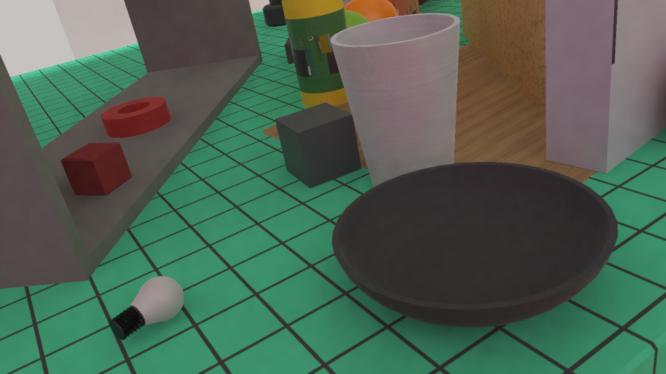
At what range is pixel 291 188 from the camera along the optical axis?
39.5 cm

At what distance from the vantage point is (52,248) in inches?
12.67

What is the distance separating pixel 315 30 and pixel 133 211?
23.5 centimetres

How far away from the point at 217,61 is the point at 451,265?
0.588 metres

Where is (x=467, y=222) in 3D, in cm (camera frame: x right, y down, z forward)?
(7.3, 1.9, 30.2)

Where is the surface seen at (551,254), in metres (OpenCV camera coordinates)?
(0.104, 0.032, 0.265)

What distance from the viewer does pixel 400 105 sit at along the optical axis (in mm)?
317

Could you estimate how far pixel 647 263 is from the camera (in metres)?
0.257

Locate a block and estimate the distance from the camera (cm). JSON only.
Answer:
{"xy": [97, 168], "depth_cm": 40.5}

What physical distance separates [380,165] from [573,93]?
0.122m

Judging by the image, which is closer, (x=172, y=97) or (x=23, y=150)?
(x=23, y=150)

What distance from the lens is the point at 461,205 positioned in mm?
308

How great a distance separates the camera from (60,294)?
12.69 inches

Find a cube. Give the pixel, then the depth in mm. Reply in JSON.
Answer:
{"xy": [319, 144], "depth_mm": 380}

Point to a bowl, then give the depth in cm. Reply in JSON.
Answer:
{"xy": [475, 242], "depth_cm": 28.9}

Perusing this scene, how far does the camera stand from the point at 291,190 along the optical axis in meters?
0.392

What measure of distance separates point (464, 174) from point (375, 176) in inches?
2.63

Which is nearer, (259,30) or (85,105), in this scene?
(85,105)

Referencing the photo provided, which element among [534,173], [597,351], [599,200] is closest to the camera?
[597,351]

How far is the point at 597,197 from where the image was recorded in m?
0.256
